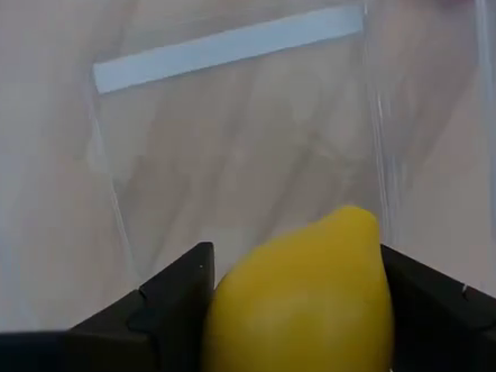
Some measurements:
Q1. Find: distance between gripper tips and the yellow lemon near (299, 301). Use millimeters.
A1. It measures 38mm.

